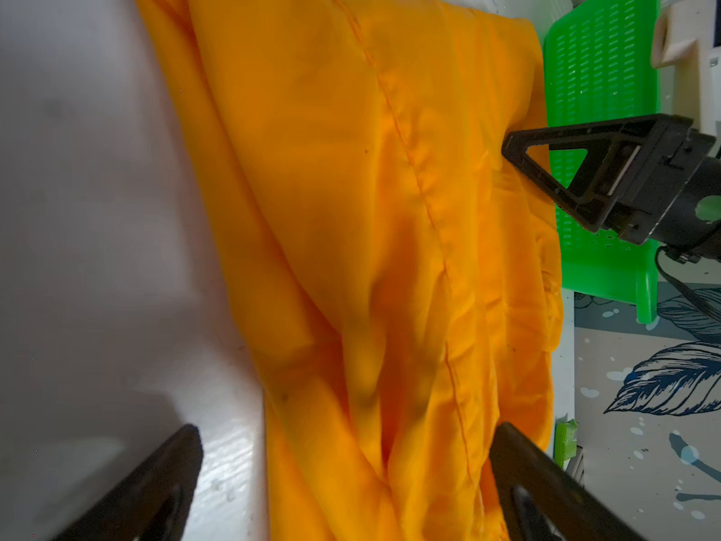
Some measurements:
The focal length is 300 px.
1. depth from camera for pixel (367, 405)
approx. 10.0 cm
2. What's the additional depth of pixel (253, 439) compared with pixel (241, 36)?
approx. 3.2 cm
3. What's the camera's distance to pixel (517, 500)?
approx. 8.6 cm
4. How far is pixel (97, 89) from where the picture was taken?
approx. 7.6 cm
